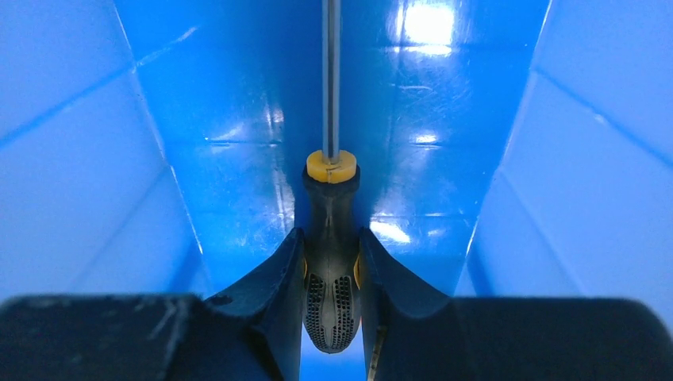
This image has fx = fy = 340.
Would moving the gripper 3 centimeters in its pointing direction leave it still before the thin metal shaft? Answer yes or no. no
Is the blue bin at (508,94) to the gripper's left or to its right? right
